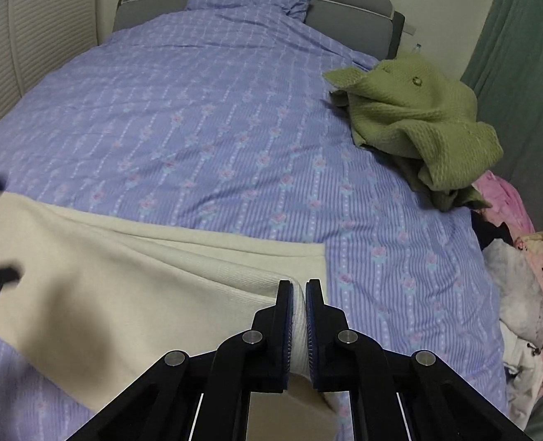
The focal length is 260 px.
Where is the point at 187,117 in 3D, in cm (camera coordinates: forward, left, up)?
(48.7, 18.1, 21.4)

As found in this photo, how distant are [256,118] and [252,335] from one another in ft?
1.660

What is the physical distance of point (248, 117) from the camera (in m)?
0.510

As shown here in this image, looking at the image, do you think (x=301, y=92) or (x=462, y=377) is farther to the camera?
(x=301, y=92)

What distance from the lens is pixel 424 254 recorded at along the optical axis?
35.2 cm

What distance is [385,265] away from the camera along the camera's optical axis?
0.336 m

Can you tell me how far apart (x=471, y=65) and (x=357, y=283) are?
6.013 ft

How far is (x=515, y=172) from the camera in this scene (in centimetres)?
80.0

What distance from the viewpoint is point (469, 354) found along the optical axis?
0.844 feet

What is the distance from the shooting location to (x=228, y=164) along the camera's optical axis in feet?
1.382

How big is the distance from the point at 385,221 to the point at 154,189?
0.372 metres

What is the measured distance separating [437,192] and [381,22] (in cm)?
125.1

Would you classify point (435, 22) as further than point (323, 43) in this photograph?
Yes

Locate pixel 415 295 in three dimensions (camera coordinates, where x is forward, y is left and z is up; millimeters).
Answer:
(311, -202, -110)

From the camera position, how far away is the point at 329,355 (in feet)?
0.228

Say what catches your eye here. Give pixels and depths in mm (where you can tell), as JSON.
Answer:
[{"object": "lavender quilt cover", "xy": [195, 127], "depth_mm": 471}, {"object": "padded headboard", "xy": [337, 11], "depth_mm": 1000}, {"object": "pillow", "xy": [249, 1], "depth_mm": 969}, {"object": "cream pants", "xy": [137, 264]}, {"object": "crumpled waffle-knit garment", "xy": [419, 119]}, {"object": "bright pink cloth", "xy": [505, 198], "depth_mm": 798}]

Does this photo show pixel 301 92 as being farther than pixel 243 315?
Yes

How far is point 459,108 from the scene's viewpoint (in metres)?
0.398
